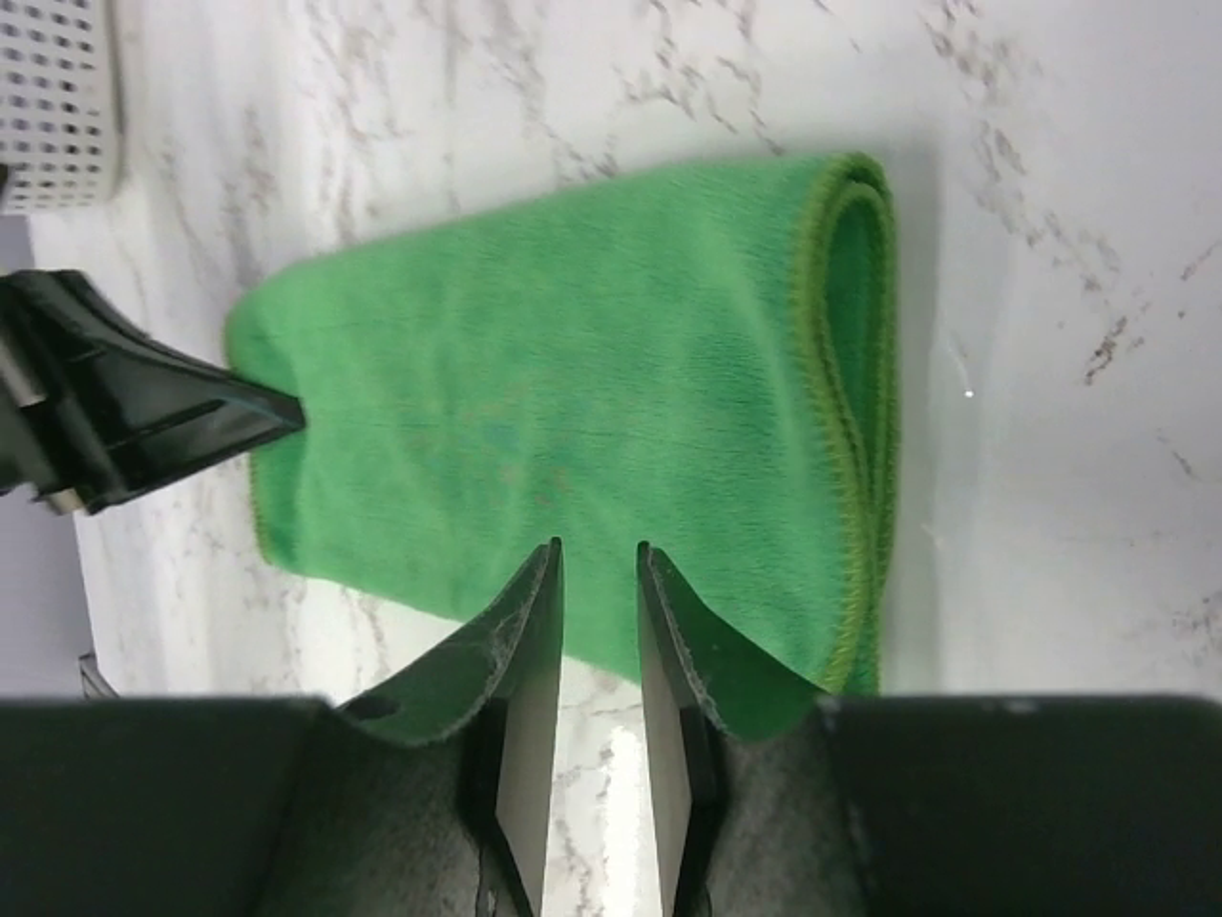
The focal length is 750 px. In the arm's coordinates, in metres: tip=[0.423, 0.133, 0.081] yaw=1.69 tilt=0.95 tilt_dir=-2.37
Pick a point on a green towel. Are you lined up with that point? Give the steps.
Green towel: at (613, 363)
Spot straight below the gripper: (722, 520)
Gap right in the picture ≈ -0.035 m
Gap up in the picture ≈ 0.037 m
Picture right, in the arm's axes = (cos(yaw), sin(yaw)) = (cos(1.69), sin(1.69)) = (-0.119, 0.993)
Picture up, in the arm's axes = (-sin(yaw), cos(yaw)) = (-0.993, -0.119)
Move = gap right × picture right + gap up × picture up = -0.035 × (-0.119, 0.993) + 0.037 × (-0.993, -0.119) = (-0.033, -0.039) m
Goal = tip + move = (0.423, 0.133) + (-0.033, -0.039) = (0.390, 0.094) m
Length of the move = √((-0.033)² + (-0.039)²) = 0.051 m
Lined up (within 0.02 m)? 0.051 ≥ 0.02, so no
